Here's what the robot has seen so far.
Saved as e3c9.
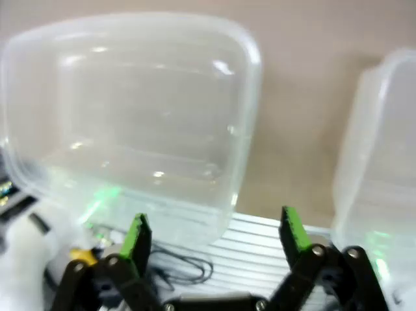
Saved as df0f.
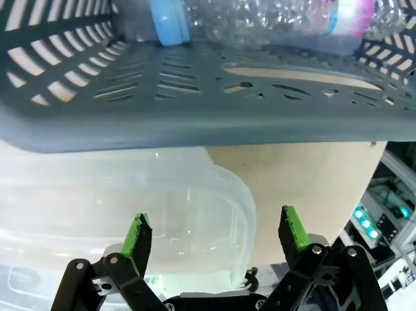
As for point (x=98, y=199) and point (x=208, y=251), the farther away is point (x=208, y=251).
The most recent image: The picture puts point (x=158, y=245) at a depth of 24 cm.
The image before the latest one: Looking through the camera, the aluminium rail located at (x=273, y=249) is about 50 cm away.
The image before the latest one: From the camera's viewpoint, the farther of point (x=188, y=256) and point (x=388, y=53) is point (x=188, y=256).
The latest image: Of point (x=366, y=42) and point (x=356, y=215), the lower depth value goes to point (x=366, y=42).
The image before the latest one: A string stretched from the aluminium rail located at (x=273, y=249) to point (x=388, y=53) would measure 45 cm.
